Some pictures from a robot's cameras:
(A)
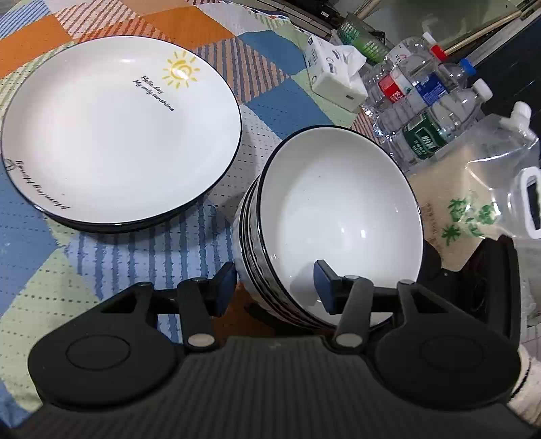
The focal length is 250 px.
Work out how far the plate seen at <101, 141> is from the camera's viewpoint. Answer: 162 millimetres
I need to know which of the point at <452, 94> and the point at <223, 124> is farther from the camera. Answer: the point at <452, 94>
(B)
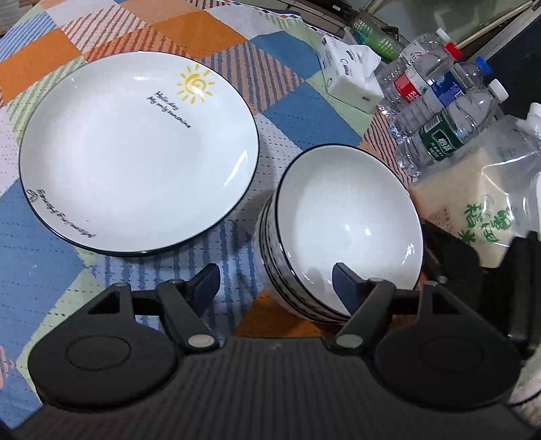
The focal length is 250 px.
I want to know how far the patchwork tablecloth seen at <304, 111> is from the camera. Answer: 329 millimetres
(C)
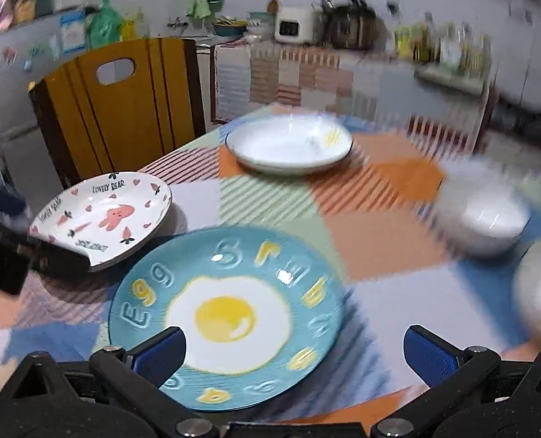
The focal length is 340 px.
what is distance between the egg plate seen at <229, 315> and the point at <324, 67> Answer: 1358 millimetres
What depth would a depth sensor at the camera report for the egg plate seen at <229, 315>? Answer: 300 millimetres
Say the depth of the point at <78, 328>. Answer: 292 millimetres
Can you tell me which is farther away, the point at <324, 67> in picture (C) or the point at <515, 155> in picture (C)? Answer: the point at <324, 67> in picture (C)
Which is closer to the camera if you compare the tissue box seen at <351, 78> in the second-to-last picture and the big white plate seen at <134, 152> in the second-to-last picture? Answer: the big white plate
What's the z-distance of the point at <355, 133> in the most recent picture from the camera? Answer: 656 millimetres
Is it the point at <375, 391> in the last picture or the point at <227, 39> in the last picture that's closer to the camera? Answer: the point at <375, 391> in the last picture
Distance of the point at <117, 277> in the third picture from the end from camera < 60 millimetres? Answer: no
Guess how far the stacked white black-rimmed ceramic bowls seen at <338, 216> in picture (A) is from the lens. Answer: 188 millimetres
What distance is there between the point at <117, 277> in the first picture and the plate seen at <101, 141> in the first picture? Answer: 106 millimetres
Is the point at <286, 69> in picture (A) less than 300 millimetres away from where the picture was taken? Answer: no
